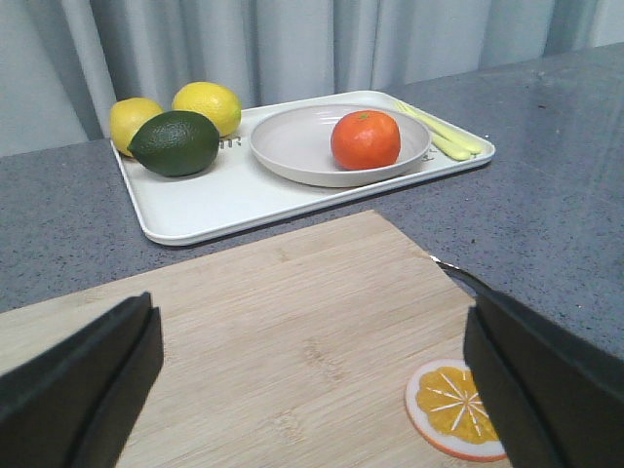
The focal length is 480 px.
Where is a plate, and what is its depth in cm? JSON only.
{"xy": [291, 141], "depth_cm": 57.3}
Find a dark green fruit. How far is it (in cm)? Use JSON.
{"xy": [176, 143], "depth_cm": 45.8}
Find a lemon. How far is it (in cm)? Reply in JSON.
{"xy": [211, 99], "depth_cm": 54.2}
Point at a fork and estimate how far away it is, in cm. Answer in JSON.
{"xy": [460, 148], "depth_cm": 53.4}
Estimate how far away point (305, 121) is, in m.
0.602
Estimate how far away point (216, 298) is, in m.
0.316
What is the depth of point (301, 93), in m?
0.715
